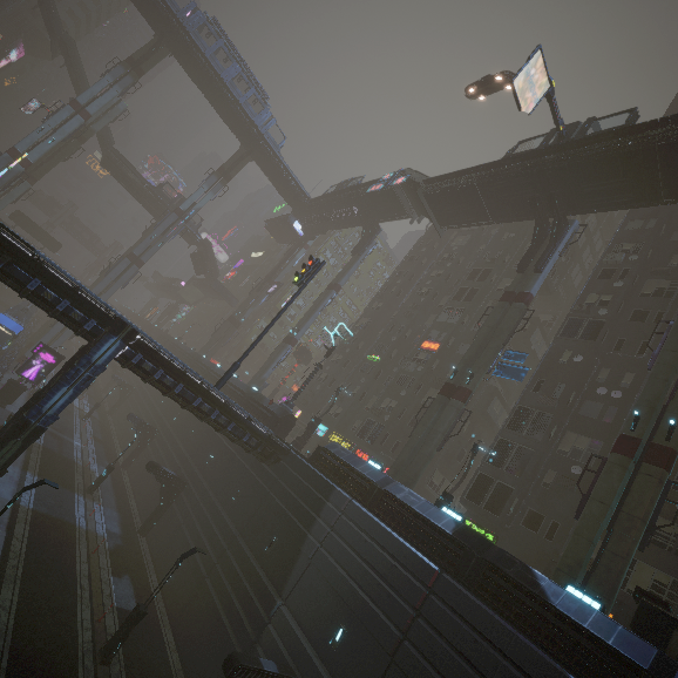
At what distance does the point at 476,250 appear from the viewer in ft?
156

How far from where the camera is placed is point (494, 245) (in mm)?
43504

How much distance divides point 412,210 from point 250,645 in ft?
140

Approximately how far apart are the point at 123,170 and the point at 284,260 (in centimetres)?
2816

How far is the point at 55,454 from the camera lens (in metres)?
30.4

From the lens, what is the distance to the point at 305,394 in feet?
150

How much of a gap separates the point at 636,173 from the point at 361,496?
26.2m

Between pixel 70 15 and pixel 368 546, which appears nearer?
pixel 368 546

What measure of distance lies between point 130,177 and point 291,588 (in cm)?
6359

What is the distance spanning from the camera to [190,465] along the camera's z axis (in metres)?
31.4

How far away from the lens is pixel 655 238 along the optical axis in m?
31.7

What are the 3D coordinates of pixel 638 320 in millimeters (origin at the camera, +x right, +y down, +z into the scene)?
(23036, -1357, 29329)

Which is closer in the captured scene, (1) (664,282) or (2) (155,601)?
(2) (155,601)

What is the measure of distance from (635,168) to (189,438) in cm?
3992

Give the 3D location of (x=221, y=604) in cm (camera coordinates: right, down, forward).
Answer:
(-647, 1457, 2004)

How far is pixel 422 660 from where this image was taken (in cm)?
1332

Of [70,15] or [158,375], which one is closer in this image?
[158,375]

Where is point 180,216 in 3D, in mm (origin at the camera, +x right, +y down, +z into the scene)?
(-22600, -17321, 53414)

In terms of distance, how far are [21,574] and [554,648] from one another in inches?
890

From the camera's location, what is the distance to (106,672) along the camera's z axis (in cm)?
1556

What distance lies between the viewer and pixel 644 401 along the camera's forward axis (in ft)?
61.9

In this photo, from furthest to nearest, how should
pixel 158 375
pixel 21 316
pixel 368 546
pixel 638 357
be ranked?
pixel 21 316 → pixel 638 357 → pixel 158 375 → pixel 368 546

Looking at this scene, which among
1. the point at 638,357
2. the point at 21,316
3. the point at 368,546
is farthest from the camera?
the point at 21,316
